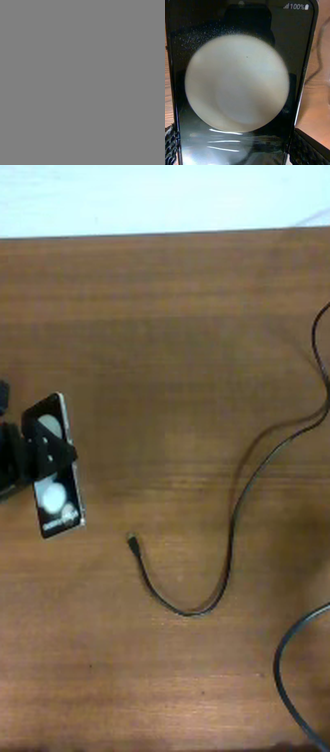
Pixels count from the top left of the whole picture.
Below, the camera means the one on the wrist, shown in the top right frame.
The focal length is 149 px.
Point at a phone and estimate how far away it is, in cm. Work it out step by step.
Position in the image: (236, 82)
Edges: (171, 82), (303, 82)
Apparent span = 303 − 171 = 132 px
Actual span ≈ 7.4 cm
Depth = focal length × actual span / apparent span = 149 × 7.4 / 132 = 8.4 cm
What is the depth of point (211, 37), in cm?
7.5
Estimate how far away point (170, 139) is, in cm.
8.3
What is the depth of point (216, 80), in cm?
8.0
